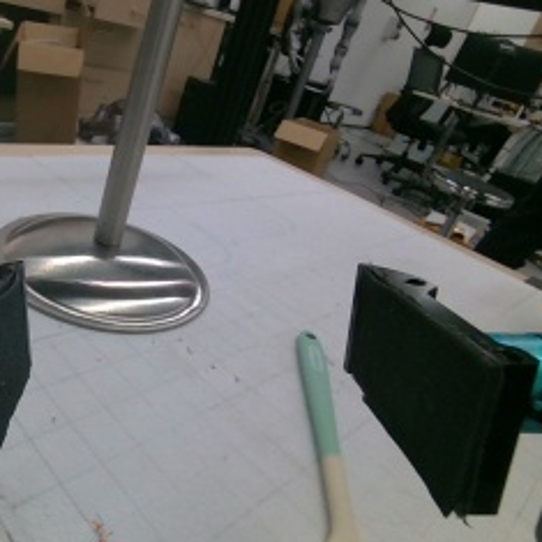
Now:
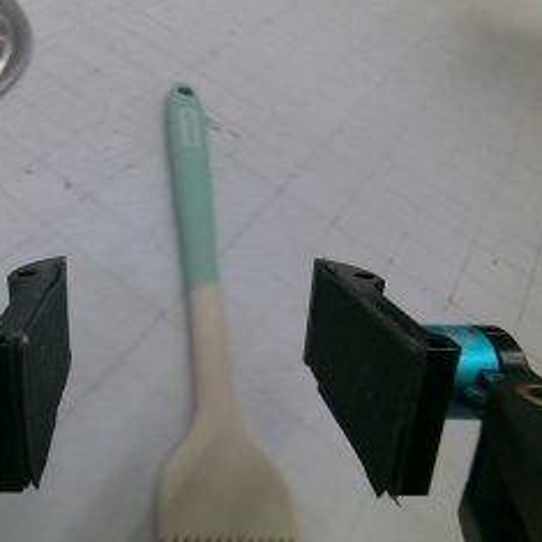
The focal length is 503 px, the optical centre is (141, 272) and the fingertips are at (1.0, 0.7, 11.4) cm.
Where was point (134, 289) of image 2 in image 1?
[284, 450]
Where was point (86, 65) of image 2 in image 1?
[244, 310]
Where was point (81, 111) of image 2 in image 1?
[243, 337]
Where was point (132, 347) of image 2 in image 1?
[285, 483]
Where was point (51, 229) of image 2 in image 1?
[229, 403]
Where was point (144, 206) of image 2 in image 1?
[287, 401]
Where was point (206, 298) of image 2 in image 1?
[333, 464]
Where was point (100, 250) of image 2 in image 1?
[261, 421]
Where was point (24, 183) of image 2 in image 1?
[210, 373]
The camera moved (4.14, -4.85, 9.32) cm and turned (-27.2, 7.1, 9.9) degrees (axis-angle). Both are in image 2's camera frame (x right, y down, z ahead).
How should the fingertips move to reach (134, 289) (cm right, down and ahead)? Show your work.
Same point in image 1: (284, 450)
Lens distortion: small
Corrected for the turn = (284, 450) rotated by (27.2, -7.1, -9.9) degrees = (220, 183)
Shift in y = 183 - 289 = -106 px
Pixels from centre = 183 - 272 = -89 px
Depth = (focal length * move down - pixels from centre * move ahead) / shift = (503 * (-4.85) - (-89) * 9.32) / (-106) = (-2439.55 - (-829.48)) / (-106) = -1610.07 / (-106) = 15.2 cm
Right of the camera = (x - centre x) * depth / focal length = (134 - 141) * 15.2 / 503 = -0.2 cm
Down from the camera = (y - centre y) * depth / focal length = (289 - 272) * 15.2 / 503 = 0.5 cm
From the fingertips = (right, down, depth) - fingertips = (-0.2, 0.5, 15.2) - (1.0, 0.7, 11.4) = (-1.2, -0.2, 3.8) cm
Would closing now pinch that exact spot? no
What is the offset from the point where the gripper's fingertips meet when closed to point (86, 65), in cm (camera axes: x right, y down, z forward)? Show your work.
Same point in image 1: (244, 310)
Lens distortion: small
Corrected for the turn = (244, 310) rotated by (27.2, -7.1, -9.9) degrees = (169, 47)
Shift in x = 169 - 86 = 83 px
Pixels from centre = 169 - 141 = 28 px
Depth = (focal length * move right - pixels from centre * move ahead) / shift = (503 * 4.14 - 28 * 9.32) / 83 = (2082.42 - 260.96) / 83 = 1821.46 / 83 = 21.9 cm
Right of the camera = (x - centre x) * depth / focal length = (86 - 141) * 21.9 / 503 = -2.4 cm
Down from the camera = (y - centre y) * depth / focal length = (65 - 272) * 21.9 / 503 = -9.0 cm
From the fingertips = (right, down, depth) - fingertips = (-2.4, -9.0, 21.9) - (1.0, 0.7, 11.4) = (-3.4, -9.7, 10.5) cm
Would closing now pinch that exact spot? no
